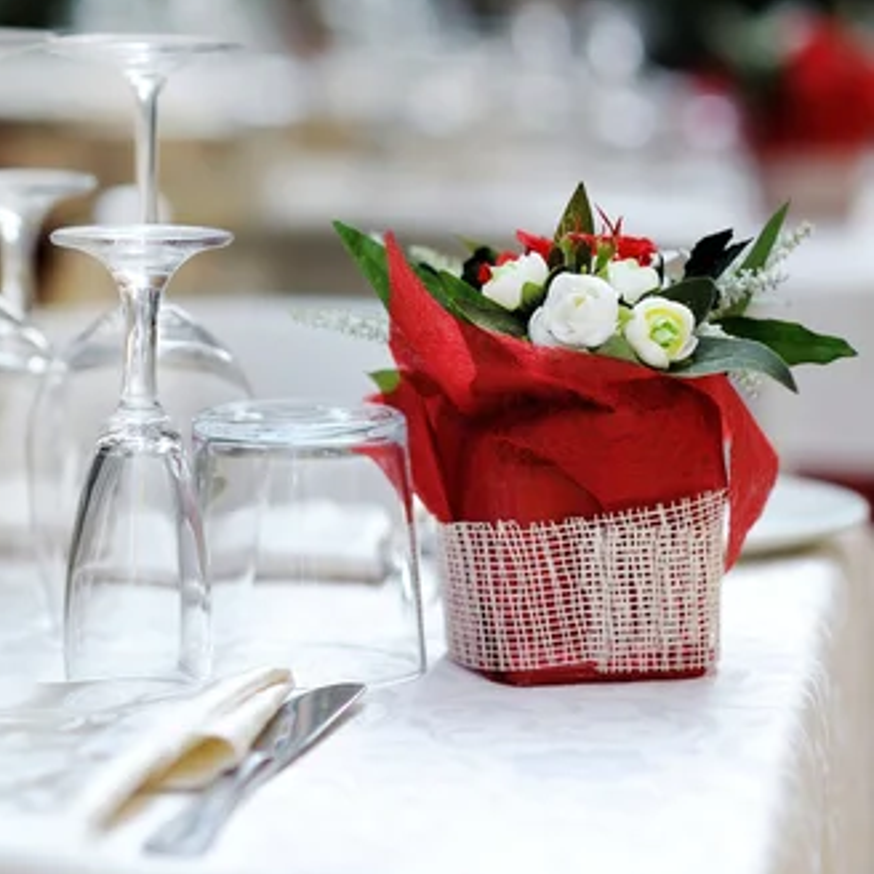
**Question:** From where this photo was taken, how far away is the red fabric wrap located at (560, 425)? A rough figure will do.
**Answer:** Its depth is about 1.2 m.

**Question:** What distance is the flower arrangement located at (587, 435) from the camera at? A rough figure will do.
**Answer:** Around 1.2 m.

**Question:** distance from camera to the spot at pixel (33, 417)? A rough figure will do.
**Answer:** It's roughly 1.4 m from the lens.

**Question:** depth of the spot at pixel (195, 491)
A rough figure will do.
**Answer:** Looks like 1.2 m.

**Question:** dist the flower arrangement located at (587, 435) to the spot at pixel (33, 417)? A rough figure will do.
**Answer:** Roughly 0.2 m in a straight line.

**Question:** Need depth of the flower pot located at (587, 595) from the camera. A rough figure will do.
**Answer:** Roughly 1.2 m from the viewpoint.

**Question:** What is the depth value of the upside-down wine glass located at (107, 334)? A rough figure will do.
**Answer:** I'd say 1.3 m.

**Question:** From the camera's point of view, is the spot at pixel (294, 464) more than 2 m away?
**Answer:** no

